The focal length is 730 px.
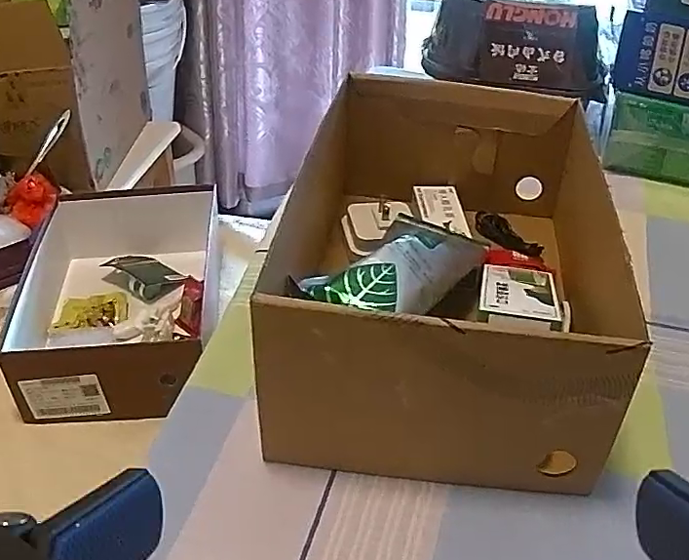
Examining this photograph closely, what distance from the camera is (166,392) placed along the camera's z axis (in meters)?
0.818

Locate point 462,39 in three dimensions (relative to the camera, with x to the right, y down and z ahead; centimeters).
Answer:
(12.2, -25.7, 73.9)

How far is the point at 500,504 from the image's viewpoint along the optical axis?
0.426 m

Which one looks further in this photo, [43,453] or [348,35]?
[348,35]

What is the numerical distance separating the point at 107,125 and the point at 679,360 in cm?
116.3

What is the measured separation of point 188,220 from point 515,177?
0.558 meters

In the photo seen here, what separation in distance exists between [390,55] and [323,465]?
1557 mm

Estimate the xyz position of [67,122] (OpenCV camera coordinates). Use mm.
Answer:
(-495, -280, 1211)

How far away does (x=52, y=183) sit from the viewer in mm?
1178

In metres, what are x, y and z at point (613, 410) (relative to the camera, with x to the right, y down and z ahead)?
(0.149, 0.072, 0.380)

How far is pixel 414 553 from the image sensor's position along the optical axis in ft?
1.305

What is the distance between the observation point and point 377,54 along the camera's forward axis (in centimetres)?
183.6

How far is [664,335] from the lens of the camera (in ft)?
1.843

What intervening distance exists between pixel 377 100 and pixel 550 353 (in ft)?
1.159

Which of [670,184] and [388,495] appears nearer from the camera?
[388,495]

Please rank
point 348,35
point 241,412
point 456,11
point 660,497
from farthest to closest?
point 348,35 > point 456,11 > point 241,412 > point 660,497

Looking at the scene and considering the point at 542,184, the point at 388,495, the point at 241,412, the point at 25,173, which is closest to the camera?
the point at 388,495

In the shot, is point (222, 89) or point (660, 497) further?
point (222, 89)

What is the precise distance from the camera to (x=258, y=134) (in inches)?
78.12

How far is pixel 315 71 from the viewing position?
1.907 m

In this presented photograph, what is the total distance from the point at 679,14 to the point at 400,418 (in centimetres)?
53.3

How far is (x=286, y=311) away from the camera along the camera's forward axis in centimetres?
37.5

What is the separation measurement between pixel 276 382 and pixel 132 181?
1109 mm
